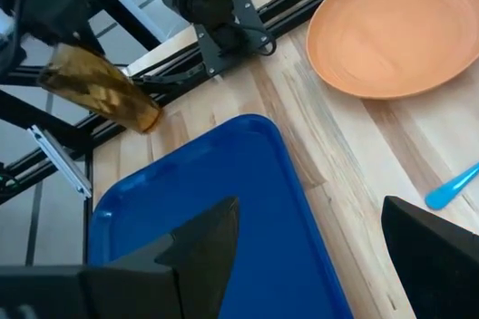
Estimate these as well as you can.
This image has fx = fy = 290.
How broad is the cup at pixel x=99, y=85, in cm? Leave out the unit. Answer: 8.0
I want to know how far the cup at pixel x=99, y=85 is from the camera. [cm] Leave out the unit. Answer: 44.6
